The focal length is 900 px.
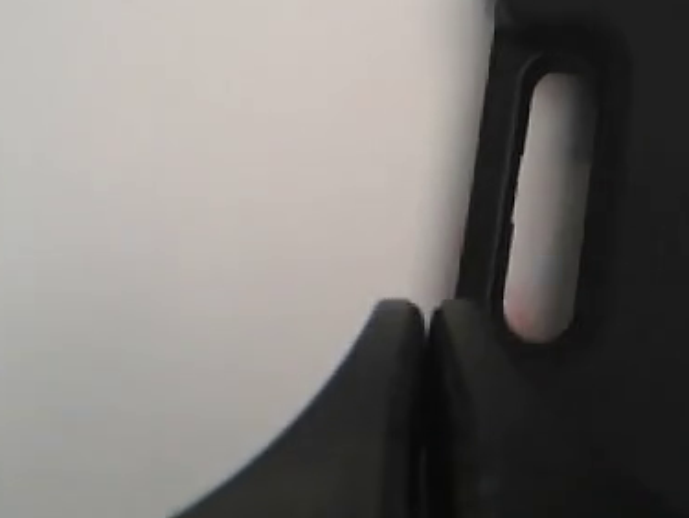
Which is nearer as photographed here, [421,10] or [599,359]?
[599,359]

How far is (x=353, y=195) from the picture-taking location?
34.1 centimetres

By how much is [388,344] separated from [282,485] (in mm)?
31

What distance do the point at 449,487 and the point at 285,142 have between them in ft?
0.896

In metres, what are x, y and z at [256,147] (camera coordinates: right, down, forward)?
(-0.034, -0.043, 0.354)

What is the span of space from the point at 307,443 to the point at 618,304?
19.3 centimetres

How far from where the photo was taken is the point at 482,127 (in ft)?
0.902

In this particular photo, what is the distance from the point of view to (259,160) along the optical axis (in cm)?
35.3

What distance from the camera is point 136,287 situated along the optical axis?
1.184ft

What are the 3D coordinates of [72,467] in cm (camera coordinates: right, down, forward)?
(-10.1, 7.7, 36.0)

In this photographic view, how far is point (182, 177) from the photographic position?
361mm

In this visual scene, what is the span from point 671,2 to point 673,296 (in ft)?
0.291

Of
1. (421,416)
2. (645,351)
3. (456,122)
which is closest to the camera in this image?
(421,416)

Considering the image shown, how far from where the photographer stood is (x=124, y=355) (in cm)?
35.9

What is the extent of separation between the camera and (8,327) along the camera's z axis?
0.373 metres

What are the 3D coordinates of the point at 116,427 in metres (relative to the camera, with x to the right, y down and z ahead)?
(-0.084, 0.062, 0.357)

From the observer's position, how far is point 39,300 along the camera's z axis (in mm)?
371

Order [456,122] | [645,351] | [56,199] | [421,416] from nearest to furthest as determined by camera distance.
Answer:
[421,416] → [645,351] → [456,122] → [56,199]

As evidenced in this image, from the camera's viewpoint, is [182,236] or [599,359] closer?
[599,359]

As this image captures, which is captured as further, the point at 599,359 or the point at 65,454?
the point at 65,454

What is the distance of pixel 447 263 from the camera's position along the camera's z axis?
1.077ft

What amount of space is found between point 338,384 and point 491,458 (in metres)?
0.021

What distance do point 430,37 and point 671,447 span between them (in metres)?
0.173
